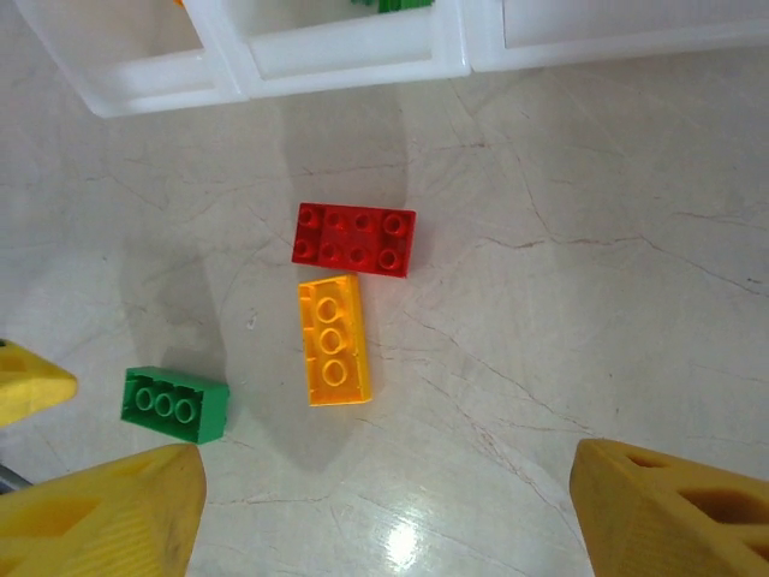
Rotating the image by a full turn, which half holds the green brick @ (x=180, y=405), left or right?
left
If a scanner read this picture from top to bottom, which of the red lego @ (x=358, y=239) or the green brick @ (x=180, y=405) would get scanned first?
the red lego
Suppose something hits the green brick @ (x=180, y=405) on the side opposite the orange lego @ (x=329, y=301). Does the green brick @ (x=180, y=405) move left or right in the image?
right
